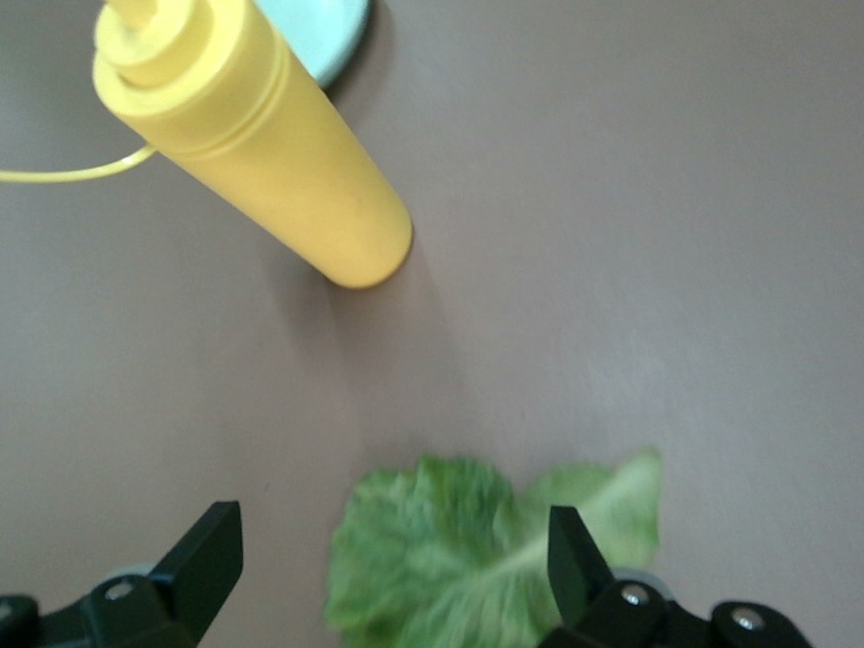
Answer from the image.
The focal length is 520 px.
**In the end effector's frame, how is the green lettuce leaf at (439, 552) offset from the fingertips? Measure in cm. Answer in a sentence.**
It's 1.3 centimetres right, 5.2 centimetres down and 6.9 centimetres forward in the gripper's frame.

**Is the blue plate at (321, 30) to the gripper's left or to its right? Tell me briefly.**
The blue plate at (321, 30)? left.

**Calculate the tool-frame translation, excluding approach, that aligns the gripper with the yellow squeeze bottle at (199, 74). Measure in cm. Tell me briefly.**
The gripper should go 6.4 centimetres left and 13.8 centimetres up.

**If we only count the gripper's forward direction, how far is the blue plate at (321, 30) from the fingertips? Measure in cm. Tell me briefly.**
The blue plate at (321, 30) is 24.7 centimetres ahead.

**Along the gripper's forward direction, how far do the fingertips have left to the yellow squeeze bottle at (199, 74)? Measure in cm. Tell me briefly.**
Around 1.7 centimetres to go.

